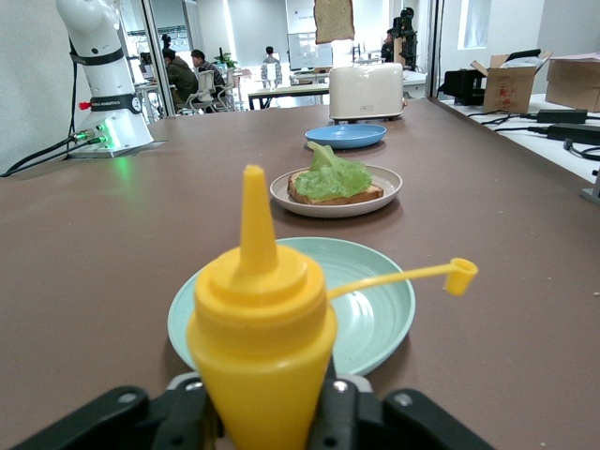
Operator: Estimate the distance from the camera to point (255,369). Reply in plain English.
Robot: From where the picture was taken, point (255,369) is about 8.5 centimetres away.
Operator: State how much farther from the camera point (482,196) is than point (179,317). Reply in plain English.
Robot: Point (482,196) is more remote from the camera than point (179,317) by 23.5 centimetres.
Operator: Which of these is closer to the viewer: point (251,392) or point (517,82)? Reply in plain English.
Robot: Of point (251,392) and point (517,82), the camera is closer to point (251,392).
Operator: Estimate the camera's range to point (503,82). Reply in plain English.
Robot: The distance between the camera and point (503,82) comes out to 112.1 centimetres.
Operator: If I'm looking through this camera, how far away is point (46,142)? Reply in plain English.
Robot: Point (46,142) appears at a camera distance of 108.0 centimetres.
